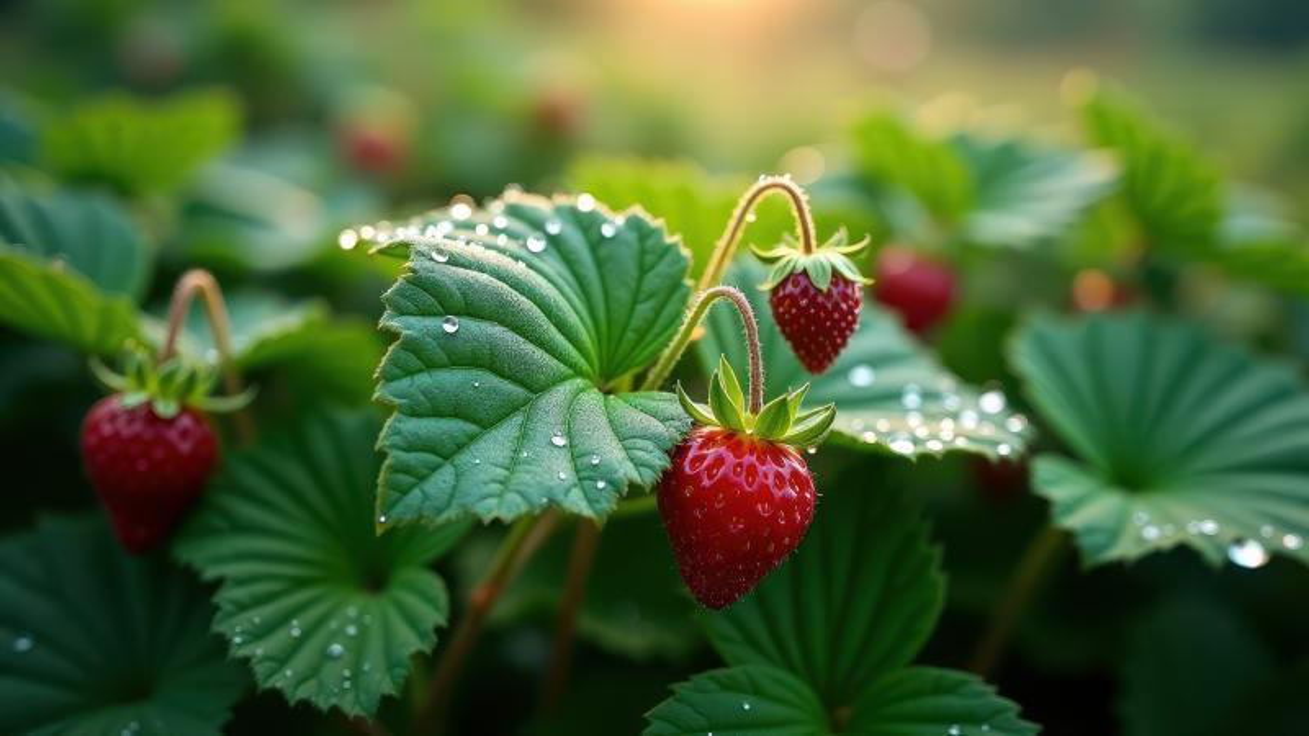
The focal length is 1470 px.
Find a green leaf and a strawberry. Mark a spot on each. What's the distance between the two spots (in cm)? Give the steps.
Green leaf: pixel (529, 362), depth ~ 20.6 cm
Strawberry: pixel (740, 488), depth ~ 20.2 cm
Offset across the image ~ 3.4 cm
Depth offset = 20.6 - 20.2 = 0.4 cm
Total distance = sqrt(offset across the image**2 + depth offset**2) = sqrt(3.4**2 + 0.4**2) = 3.4 cm
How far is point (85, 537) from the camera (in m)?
0.264
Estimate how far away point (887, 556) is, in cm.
24.5
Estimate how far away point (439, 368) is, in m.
0.201
